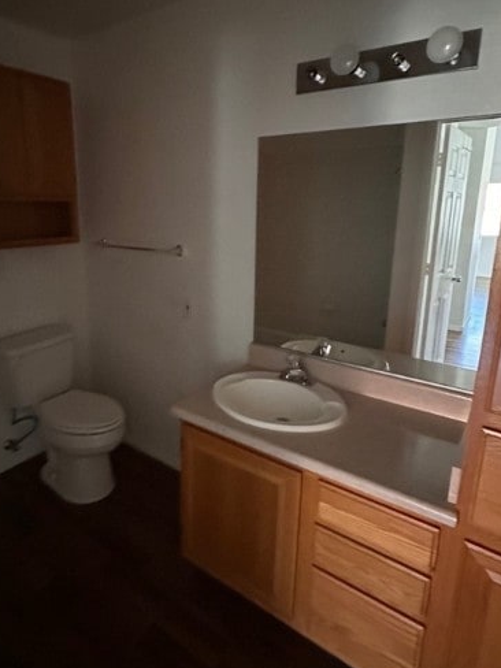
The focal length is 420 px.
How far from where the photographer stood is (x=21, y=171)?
1.97 meters

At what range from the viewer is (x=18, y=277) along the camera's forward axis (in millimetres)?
2244

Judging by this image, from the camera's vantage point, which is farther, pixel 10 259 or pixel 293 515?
pixel 10 259

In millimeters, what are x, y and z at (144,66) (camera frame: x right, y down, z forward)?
(-533, -1340, 1945)

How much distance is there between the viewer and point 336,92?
1.53 m

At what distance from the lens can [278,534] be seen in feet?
4.97

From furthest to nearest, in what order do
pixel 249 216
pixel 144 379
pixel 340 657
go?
1. pixel 144 379
2. pixel 249 216
3. pixel 340 657

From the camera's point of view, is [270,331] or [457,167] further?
[270,331]

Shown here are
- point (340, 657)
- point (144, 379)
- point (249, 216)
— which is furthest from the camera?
point (144, 379)

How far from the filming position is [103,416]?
84.0 inches

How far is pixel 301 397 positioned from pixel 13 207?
1.83 meters

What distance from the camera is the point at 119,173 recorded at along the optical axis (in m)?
2.20

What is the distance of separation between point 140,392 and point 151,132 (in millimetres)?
1465

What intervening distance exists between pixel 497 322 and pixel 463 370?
597mm

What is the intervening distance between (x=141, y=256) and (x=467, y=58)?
5.44 feet

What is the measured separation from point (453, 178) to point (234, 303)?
40.4 inches

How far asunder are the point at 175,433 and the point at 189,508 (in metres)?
0.72

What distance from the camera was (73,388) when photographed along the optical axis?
8.55 feet

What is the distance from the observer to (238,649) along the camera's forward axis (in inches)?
62.9

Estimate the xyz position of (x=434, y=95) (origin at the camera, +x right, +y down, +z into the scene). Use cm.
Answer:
(60, -80, 137)

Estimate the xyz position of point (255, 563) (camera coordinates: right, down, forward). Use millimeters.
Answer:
(7, 816, 1619)

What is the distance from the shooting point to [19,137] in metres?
1.92

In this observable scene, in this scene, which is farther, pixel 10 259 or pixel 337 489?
pixel 10 259
